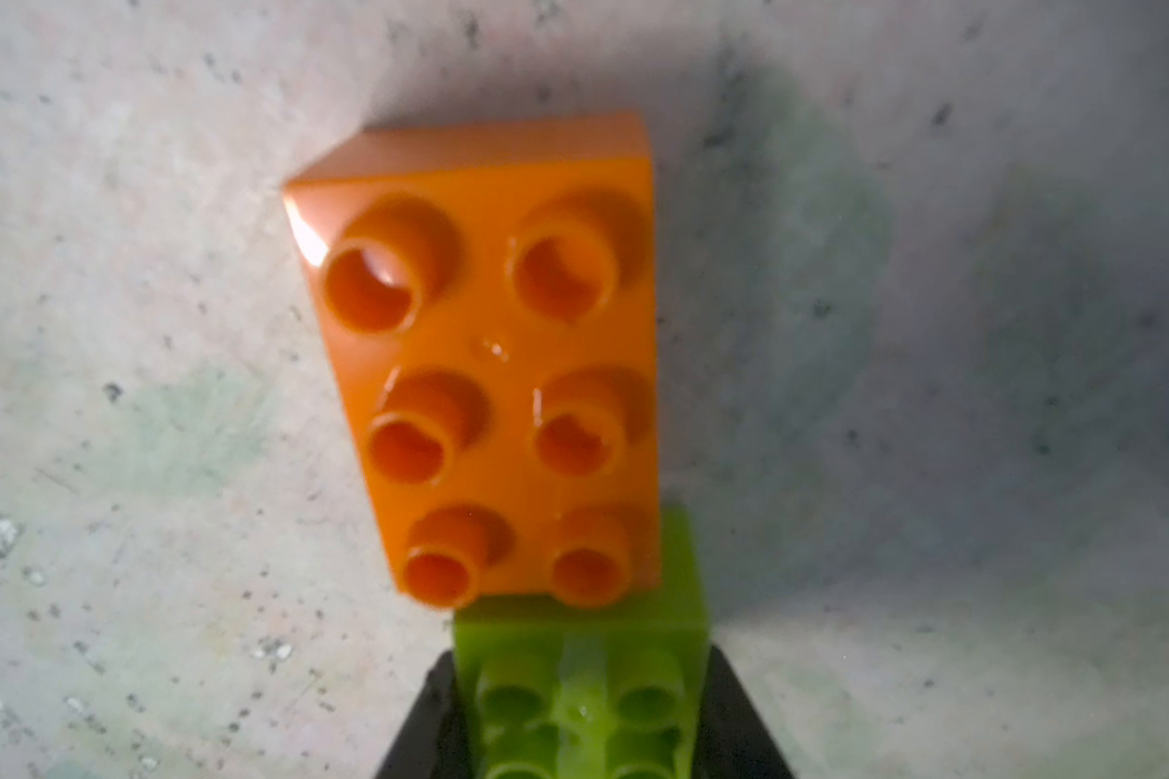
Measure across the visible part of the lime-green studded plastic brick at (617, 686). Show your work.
Actual span ≈ 3.0 cm
Endpoints: (466, 708), (703, 675)
Span in pixels = √((703 − 466)² + (708 − 675)²) = 239 px
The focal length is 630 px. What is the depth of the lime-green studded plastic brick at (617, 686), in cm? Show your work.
Depth = focal length × actual span / span in pixels = 630 × 3.0 / 239 = 7.9 cm
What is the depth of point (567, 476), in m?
0.063
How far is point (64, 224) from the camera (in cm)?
7.8
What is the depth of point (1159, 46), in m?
0.064
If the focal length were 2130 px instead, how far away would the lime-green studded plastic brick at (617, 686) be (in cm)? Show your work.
Depth = focal length × actual span / span in pixels = 2130 × 3.0 / 239 = 26.7 cm
